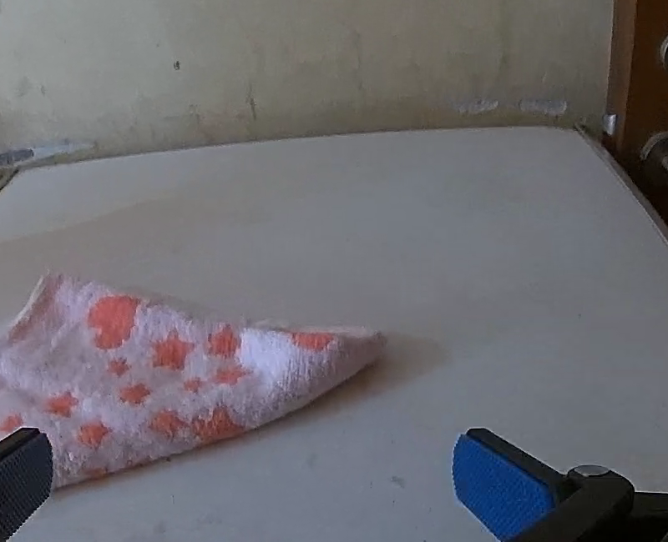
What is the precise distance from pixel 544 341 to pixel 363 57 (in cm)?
36.3

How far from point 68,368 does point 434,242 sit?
25.1 cm

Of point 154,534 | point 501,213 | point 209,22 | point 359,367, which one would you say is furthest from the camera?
point 209,22

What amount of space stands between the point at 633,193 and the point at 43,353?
44.4 cm

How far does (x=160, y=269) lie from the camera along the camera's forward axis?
42.2 cm

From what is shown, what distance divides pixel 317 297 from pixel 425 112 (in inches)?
12.47

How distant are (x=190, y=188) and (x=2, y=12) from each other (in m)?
0.291

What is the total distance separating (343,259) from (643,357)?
20.3 cm

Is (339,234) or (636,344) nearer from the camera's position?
(636,344)

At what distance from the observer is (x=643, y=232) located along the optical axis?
41.8 centimetres

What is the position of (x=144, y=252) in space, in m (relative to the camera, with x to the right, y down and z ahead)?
(-0.138, -0.014, 0.442)

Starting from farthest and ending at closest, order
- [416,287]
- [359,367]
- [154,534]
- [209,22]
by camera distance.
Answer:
[209,22] > [416,287] > [359,367] > [154,534]

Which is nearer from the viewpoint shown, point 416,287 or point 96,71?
point 416,287

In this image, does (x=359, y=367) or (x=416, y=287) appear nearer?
(x=359, y=367)

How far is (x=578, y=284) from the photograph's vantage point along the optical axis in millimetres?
379

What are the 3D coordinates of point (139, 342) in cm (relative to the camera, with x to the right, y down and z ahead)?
(-10.7, 4.0, 33.2)

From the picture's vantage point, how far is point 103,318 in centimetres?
34.7

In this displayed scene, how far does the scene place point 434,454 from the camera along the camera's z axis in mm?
286

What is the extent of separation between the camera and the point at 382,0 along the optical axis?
556 millimetres

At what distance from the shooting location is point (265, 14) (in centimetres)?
56.2

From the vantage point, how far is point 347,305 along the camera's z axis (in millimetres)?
379

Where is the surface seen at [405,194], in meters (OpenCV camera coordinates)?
(0.056, -0.059, 0.486)

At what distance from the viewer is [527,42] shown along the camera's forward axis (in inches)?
22.82
